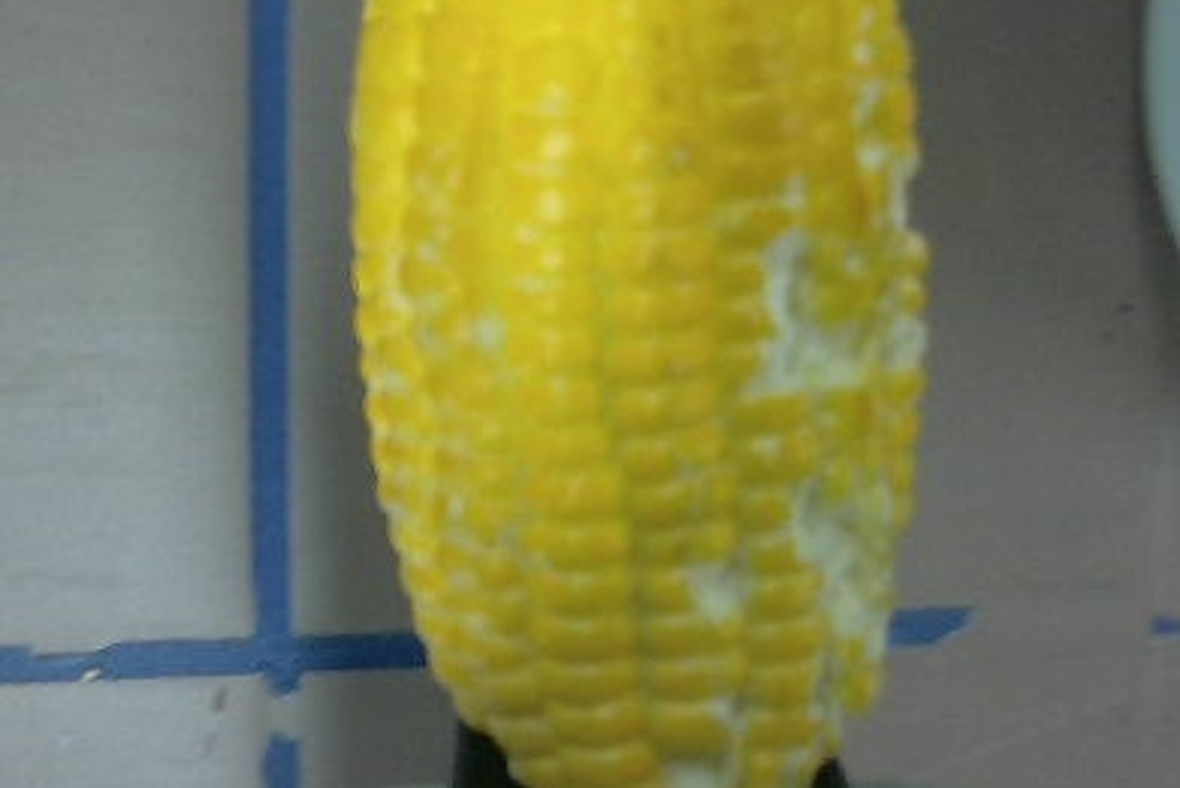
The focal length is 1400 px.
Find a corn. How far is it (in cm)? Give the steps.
Pixel: (644, 499)
Endpoints: (367, 411), (919, 398)
Size in the image = √((919 − 367)² + (411 − 398)²) = 552 px
Physical size ≈ 4.6 cm
Distance from the camera = focal length × physical size / size in the image = 1400 × 4.6 / 552 = 11.7 cm
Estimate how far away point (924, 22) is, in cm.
36.1
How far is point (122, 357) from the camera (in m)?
0.357
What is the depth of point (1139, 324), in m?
0.374
